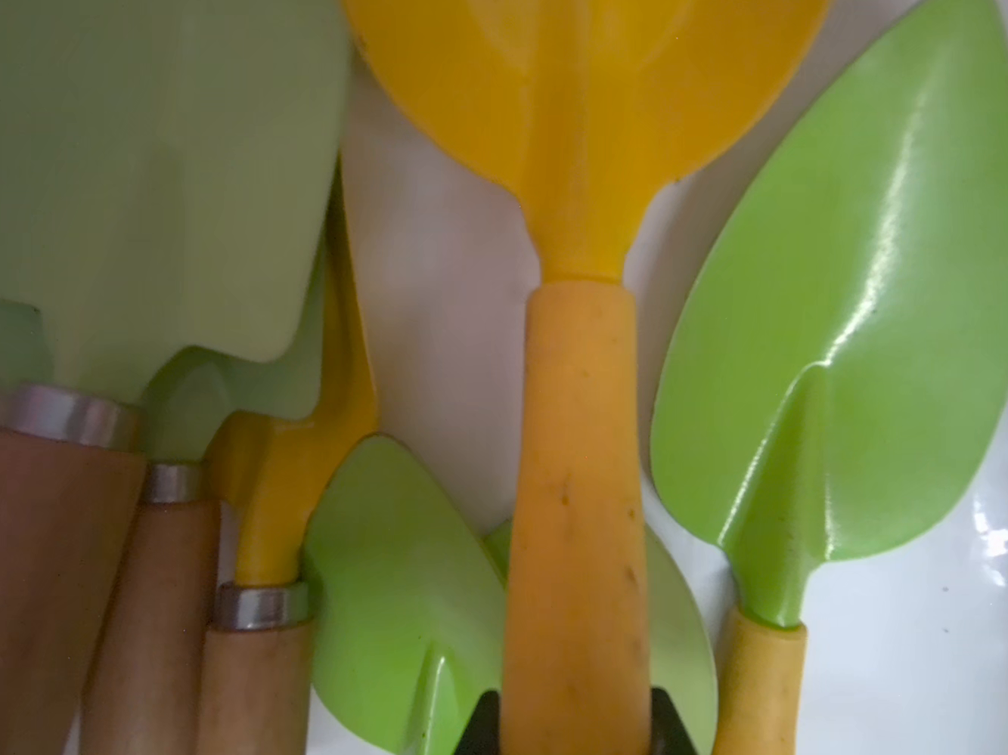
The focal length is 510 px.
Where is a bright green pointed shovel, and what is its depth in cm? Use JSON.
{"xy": [404, 574], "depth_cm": 12.0}
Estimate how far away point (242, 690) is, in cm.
10.4
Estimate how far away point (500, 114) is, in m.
0.080
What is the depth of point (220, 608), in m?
0.110
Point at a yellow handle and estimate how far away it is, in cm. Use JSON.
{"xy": [575, 635], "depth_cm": 6.7}
